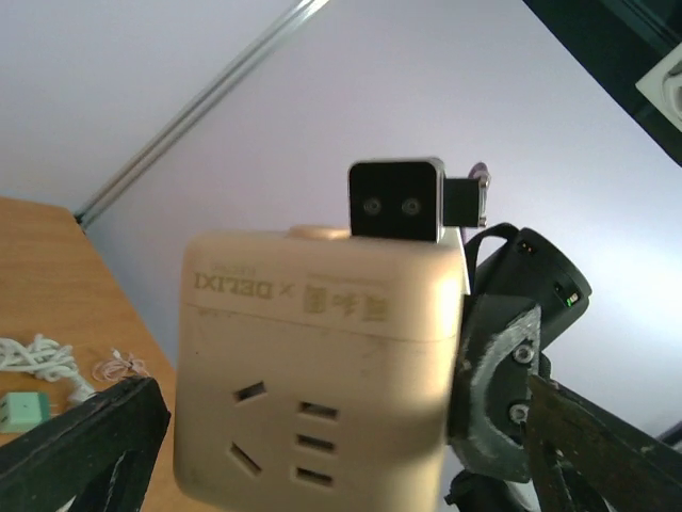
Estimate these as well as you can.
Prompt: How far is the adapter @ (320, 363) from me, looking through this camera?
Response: approximately 8.2cm

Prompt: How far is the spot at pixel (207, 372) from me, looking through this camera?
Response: approximately 8.9cm

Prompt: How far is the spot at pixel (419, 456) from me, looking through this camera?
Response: approximately 8.2cm

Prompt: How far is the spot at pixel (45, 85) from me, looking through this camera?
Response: approximately 60.9cm

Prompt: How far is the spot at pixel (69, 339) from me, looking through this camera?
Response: approximately 62.9cm

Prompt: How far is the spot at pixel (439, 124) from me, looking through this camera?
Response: approximately 76.5cm

